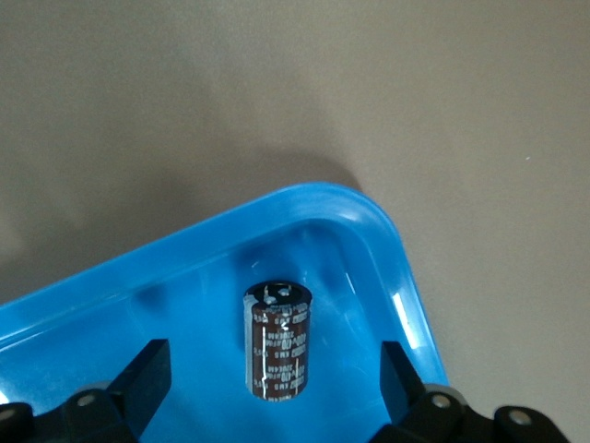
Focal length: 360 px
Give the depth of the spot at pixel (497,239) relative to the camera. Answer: approximately 17.6cm
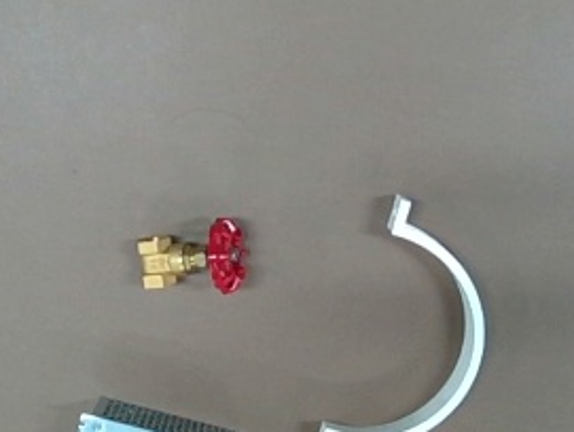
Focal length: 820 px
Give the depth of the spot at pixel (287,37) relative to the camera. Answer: approximately 57.4cm
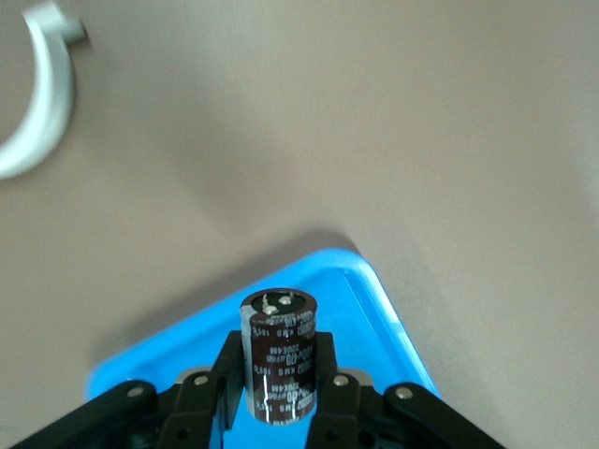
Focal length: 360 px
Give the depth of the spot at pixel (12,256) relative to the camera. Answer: approximately 30.6cm
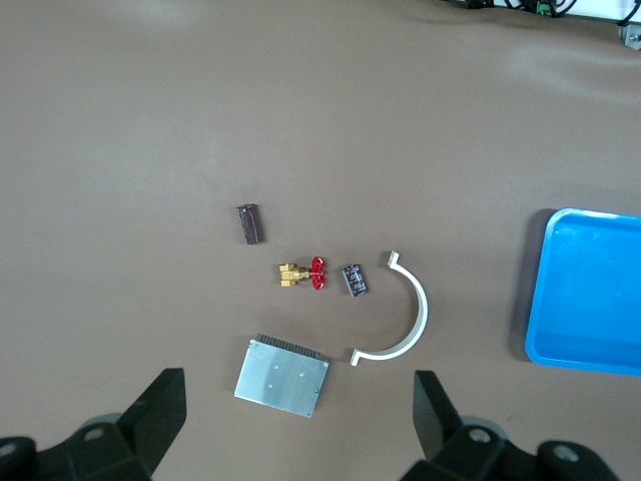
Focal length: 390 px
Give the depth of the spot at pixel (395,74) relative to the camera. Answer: approximately 62.0cm
